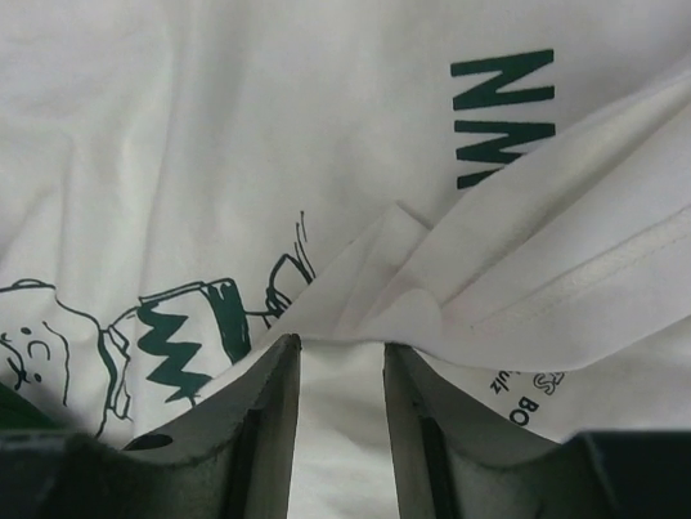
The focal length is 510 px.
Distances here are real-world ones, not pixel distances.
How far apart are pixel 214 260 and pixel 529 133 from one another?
12.0 centimetres

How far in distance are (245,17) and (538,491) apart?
0.562ft

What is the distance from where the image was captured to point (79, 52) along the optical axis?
19.3 centimetres

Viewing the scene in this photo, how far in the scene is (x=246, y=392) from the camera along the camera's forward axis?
0.325 ft

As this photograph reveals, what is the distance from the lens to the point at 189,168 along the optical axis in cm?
18.8

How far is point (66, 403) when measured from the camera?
24.8 cm

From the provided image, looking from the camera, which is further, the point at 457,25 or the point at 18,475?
the point at 457,25

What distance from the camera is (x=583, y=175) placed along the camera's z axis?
0.462 feet

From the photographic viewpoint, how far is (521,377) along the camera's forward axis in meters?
0.154

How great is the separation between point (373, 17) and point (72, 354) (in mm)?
201

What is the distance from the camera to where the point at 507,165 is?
0.479 ft

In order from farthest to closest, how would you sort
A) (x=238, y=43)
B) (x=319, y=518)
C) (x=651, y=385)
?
(x=319, y=518) → (x=238, y=43) → (x=651, y=385)

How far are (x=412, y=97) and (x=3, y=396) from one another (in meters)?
0.233

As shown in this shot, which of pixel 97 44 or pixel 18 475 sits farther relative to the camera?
pixel 97 44

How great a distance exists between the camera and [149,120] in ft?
0.625

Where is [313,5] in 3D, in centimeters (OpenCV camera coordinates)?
(-1.0, -8.2, 16.6)

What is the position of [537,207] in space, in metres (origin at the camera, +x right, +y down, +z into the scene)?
(0.055, -0.015, 0.145)

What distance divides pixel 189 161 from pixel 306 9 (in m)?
0.067

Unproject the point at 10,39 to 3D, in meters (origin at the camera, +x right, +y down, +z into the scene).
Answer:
(-0.131, -0.086, 0.199)

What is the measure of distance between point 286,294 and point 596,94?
0.121 metres

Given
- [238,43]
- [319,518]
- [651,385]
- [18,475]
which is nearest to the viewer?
[18,475]

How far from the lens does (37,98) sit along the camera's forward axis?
7.97 inches
